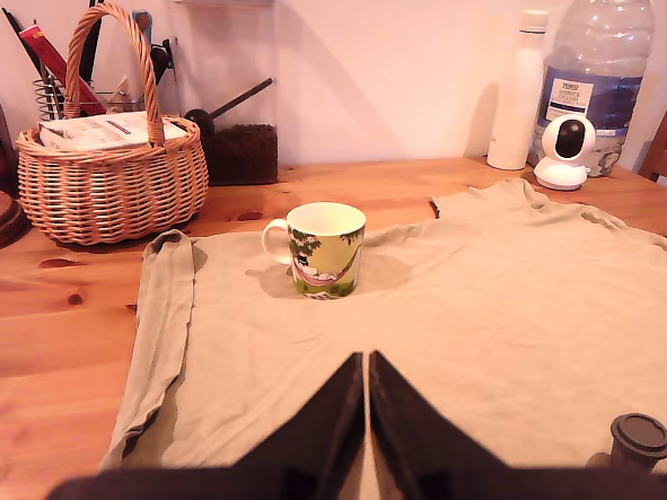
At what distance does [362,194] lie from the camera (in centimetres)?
80.3

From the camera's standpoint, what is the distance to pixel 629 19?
0.794 m

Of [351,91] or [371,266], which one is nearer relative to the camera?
[371,266]

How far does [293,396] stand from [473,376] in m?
0.154

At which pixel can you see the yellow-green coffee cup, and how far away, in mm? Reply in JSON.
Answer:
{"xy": [325, 248], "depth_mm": 500}

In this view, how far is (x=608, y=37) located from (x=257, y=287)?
689 millimetres

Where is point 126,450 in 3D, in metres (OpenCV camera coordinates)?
(-0.141, 0.138, 0.353)

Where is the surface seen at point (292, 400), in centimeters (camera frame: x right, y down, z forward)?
(-3.2, 11.9, 40.4)

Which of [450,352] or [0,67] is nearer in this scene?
[450,352]

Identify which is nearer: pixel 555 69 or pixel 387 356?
pixel 387 356

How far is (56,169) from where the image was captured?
55.2 centimetres

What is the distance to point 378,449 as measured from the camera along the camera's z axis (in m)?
0.105

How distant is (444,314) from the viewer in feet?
1.683

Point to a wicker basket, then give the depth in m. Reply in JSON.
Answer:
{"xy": [114, 170], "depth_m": 0.573}

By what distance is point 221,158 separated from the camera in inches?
31.52

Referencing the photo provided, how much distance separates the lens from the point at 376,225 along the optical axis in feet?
2.314

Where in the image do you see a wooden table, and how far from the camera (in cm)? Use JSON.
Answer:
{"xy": [47, 317], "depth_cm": 49.7}

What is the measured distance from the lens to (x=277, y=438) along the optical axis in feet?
0.281

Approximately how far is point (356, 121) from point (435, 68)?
16.6 cm

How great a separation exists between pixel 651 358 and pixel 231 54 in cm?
70.5
